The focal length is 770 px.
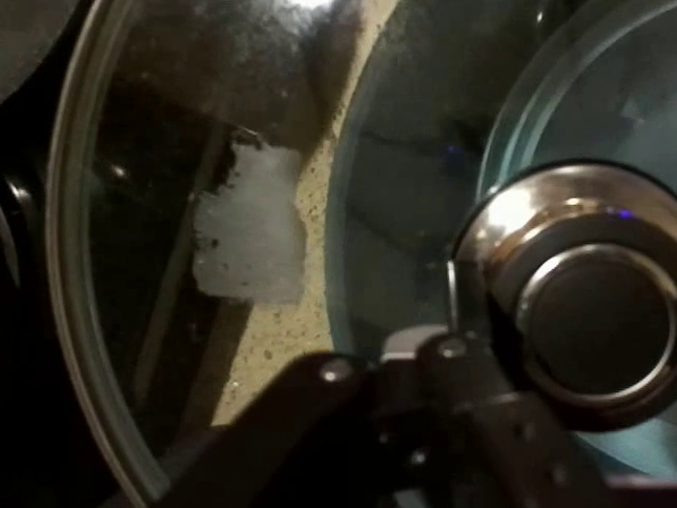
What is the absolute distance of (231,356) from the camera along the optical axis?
43.8 cm

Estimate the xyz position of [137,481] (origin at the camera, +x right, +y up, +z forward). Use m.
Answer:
(-0.052, -0.059, 0.213)

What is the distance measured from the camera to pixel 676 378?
0.15 m

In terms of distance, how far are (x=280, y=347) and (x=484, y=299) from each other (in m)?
0.29

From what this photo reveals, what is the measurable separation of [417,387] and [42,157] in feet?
1.10

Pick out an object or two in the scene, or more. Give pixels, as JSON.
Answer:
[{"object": "lid", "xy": [541, 101]}]

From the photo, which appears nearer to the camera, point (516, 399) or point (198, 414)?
point (516, 399)

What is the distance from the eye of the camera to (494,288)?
0.15 meters

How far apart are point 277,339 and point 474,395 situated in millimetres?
324

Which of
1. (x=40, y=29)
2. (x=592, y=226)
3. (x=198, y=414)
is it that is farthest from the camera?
(x=198, y=414)

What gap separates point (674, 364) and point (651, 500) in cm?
6.5

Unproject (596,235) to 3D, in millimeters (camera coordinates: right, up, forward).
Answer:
(51, 4, 148)

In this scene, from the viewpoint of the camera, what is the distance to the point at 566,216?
0.498 ft

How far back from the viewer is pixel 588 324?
0.15 meters

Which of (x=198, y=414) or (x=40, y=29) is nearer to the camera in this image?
(x=40, y=29)

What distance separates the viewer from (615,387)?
14.9 centimetres

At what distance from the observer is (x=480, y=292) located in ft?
0.49

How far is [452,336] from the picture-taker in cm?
12.9
